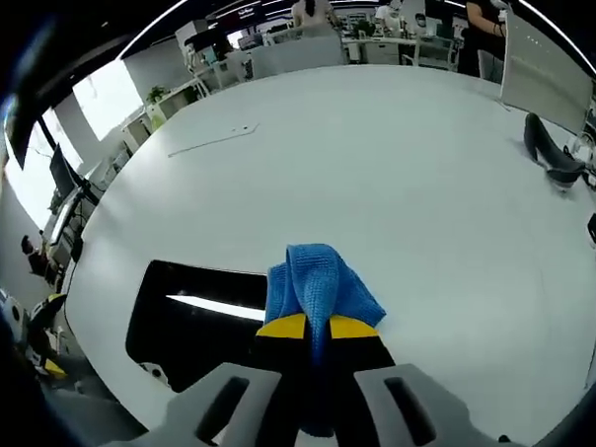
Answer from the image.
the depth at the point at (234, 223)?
Around 26.9 centimeters.
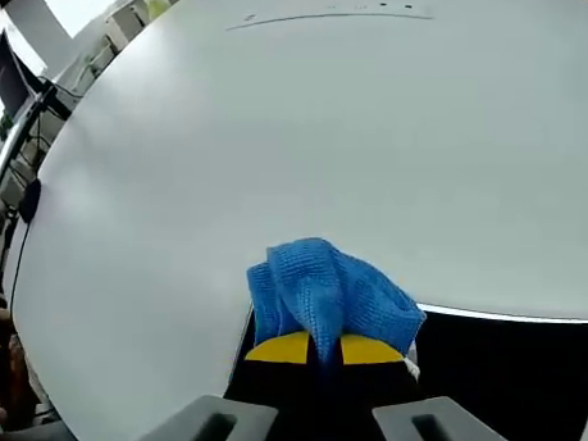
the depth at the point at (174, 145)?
Around 24.0 centimeters.
